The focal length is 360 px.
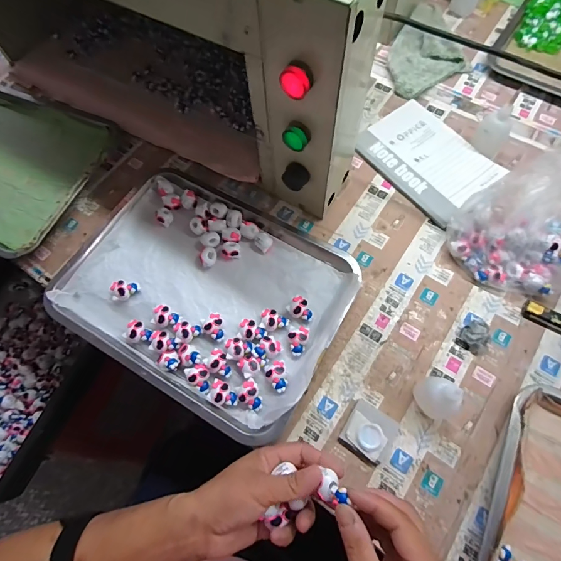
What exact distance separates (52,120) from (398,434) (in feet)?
2.302

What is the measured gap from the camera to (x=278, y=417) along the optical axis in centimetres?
38.4

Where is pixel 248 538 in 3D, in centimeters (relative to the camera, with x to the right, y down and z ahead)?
(-2.8, 23.2, 32.0)

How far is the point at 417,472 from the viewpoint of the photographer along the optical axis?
38.3cm

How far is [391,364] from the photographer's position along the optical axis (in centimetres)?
42.7

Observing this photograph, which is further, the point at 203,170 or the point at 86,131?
the point at 86,131

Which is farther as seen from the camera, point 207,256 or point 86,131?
point 86,131

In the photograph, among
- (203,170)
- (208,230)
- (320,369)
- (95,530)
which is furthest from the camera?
(203,170)

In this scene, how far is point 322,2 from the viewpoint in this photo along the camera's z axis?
0.257m

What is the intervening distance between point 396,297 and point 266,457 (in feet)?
0.824

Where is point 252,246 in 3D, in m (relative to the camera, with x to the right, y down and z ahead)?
(-0.038, -0.047, 0.490)

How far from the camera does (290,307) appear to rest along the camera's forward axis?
0.436 metres

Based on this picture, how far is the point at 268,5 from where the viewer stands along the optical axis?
28.4 centimetres

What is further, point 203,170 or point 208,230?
point 203,170

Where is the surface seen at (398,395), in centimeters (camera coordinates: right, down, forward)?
(13.8, 13.4, 41.4)

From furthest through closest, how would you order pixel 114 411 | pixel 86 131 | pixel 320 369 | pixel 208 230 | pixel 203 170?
pixel 114 411
pixel 86 131
pixel 203 170
pixel 208 230
pixel 320 369

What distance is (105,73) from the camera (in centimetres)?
63.8

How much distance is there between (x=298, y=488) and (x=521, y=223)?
42.2cm

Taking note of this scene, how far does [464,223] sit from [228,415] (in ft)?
1.265

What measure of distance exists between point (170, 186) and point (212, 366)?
269 mm

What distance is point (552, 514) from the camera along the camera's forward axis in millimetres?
364

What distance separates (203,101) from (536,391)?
60.6 cm

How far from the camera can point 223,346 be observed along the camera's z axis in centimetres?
43.0
